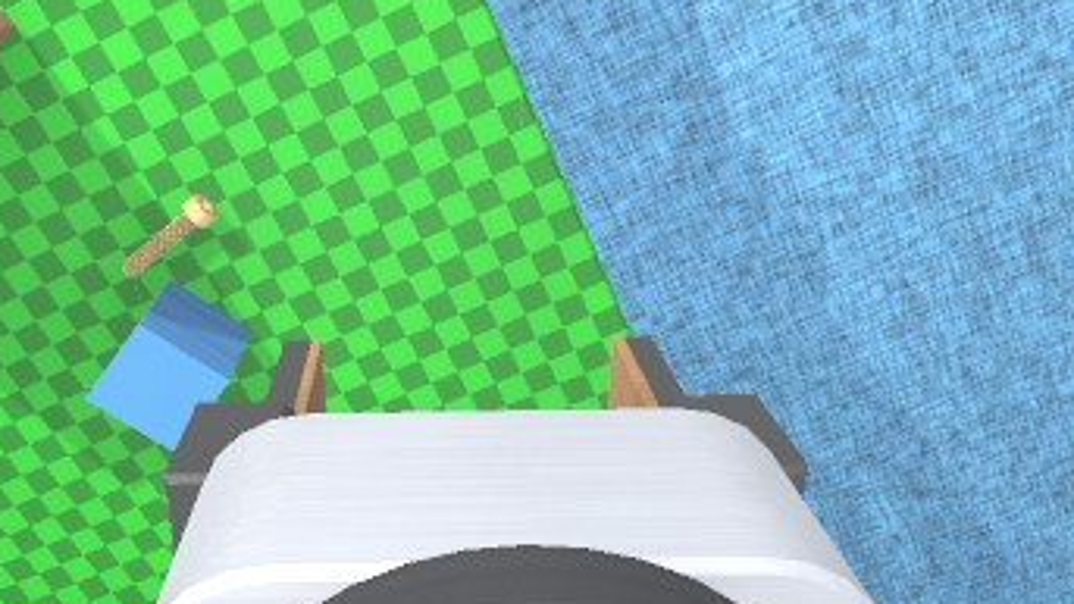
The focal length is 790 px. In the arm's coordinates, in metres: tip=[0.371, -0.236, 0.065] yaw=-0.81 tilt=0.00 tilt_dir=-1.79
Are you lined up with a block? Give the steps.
Block: at (170, 364)
Where the gripper would land: (443, 180)
Offset right in the image ≈ -0.100 m
Offset up in the image ≈ -0.056 m
Image right, in the arm's axes = (cos(yaw), sin(yaw)) = (cos(-0.81), sin(-0.81)) = (0.689, -0.724)
Image up, in the arm's axes = (-sin(yaw), cos(yaw)) = (0.724, 0.689)
Move = offset right × image right + offset up × image up = -0.100 × (0.689, -0.724) + (-0.056) × (0.724, 0.689) = (-0.109, 0.034) m
Target = tip + move = (0.371, -0.236) + (-0.109, 0.034) = (0.262, -0.202) m
Distance to move = √((-0.109)² + 0.034²) = 0.114 m
Lined up (within 0.02 m)? 0.114 ≥ 0.02, so no
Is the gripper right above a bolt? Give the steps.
Bolt: at (170, 236)
Where the gripper would land: (443, 180)
Offset right in the image ≈ -0.105 m
Offset up in the image ≈ -0.017 m
Image right, in the arm's axes = (cos(yaw), sin(yaw)) = (cos(-0.81), sin(-0.81)) = (0.689, -0.724)
Image up, in the arm's axes = (-sin(yaw), cos(yaw)) = (0.724, 0.689)
Move = offset right × image right + offset up × image up = -0.105 × (0.689, -0.724) + (-0.017) × (0.724, 0.689) = (-0.085, 0.064) m
Target = tip + move = (0.371, -0.236) + (-0.085, 0.064) = (0.286, -0.172) m
Distance to move = √((-0.085)² + 0.064²) = 0.106 m
Lined up (within 0.02 m)? 0.106 ≥ 0.02, so no
